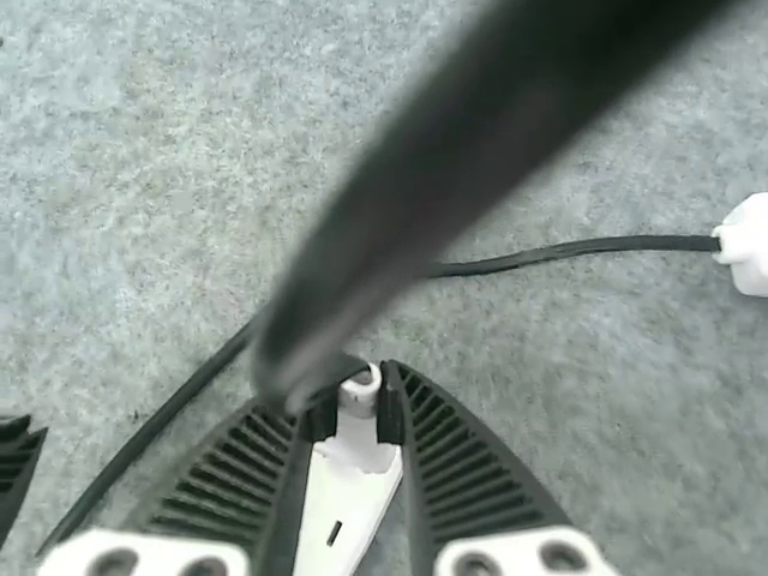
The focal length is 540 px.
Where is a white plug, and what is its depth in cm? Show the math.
Location: (742, 233)
Opposite edges: (739, 205), (739, 291)
Apparent span = 291 − 205 = 86 px
Physical span ≈ 2.7 cm
Depth = focal length × physical span / apparent span = 540 × 2.7 / 86 = 17.0 cm
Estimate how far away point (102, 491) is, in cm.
17.7
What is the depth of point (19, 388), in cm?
19.4
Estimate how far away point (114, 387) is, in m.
0.19
